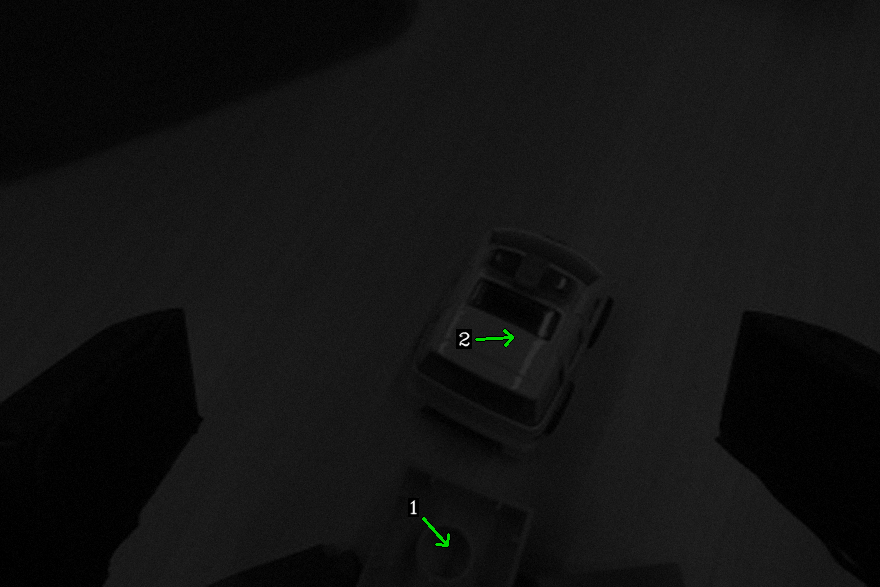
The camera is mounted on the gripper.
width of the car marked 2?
3.8cm

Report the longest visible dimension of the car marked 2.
5.5cm

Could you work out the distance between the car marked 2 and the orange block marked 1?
5.1cm

